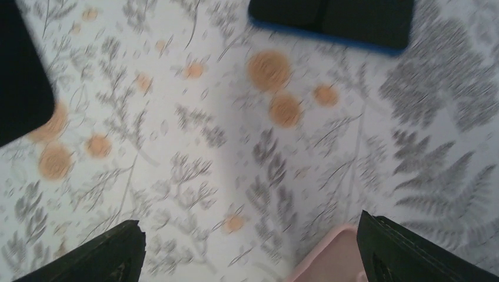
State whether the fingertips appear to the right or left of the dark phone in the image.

Left

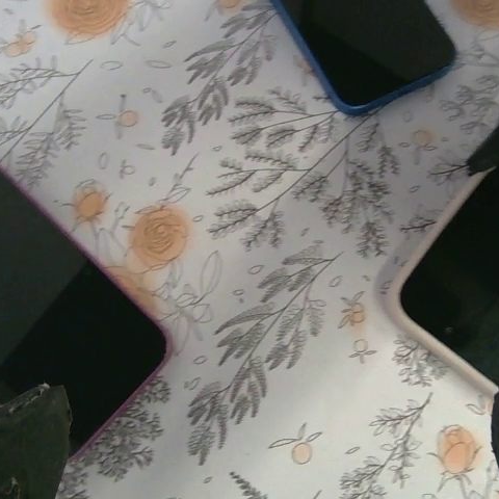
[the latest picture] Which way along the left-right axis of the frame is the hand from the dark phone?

Right

